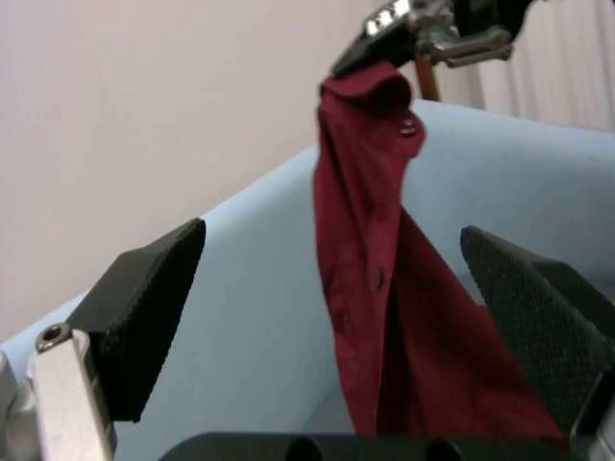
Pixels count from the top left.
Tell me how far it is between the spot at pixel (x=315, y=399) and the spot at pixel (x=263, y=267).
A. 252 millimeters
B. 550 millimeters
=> A. 252 millimeters
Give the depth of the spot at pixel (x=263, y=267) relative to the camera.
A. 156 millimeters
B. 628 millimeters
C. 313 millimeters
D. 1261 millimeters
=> B. 628 millimeters
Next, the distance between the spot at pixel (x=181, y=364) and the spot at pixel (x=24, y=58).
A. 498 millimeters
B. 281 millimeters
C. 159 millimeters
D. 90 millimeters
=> A. 498 millimeters
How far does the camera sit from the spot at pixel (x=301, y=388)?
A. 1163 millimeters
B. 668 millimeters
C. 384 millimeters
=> B. 668 millimeters
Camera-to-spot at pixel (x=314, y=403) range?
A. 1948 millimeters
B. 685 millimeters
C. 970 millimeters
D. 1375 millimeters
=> B. 685 millimeters
